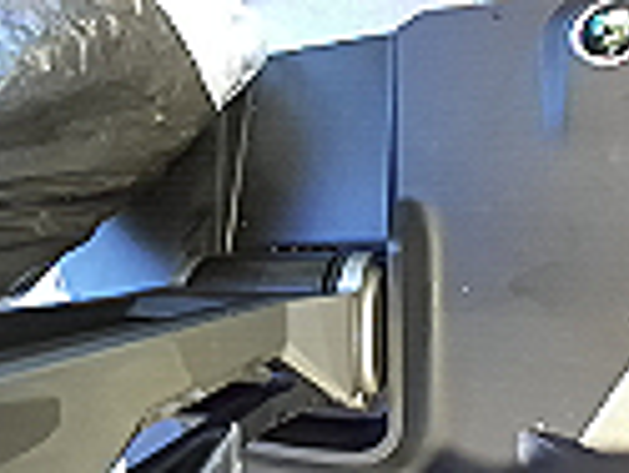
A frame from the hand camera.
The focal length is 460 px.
measured depth of the round fitting @ (611, 32): 0.363 m
which nearer the spot at pixel (22, 420) vs the spot at pixel (148, 254): the spot at pixel (22, 420)
depth reading for the spot at pixel (17, 309): 0.253 m
depth reading for the spot at pixel (586, 254): 0.364 m
nearer item, the spot at pixel (304, 198) vs the spot at pixel (178, 279): the spot at pixel (178, 279)
the round fitting @ (611, 32) to the spot at pixel (233, 193) straight line: 0.377 m
the spot at pixel (233, 193) z distance from camera: 0.509 m
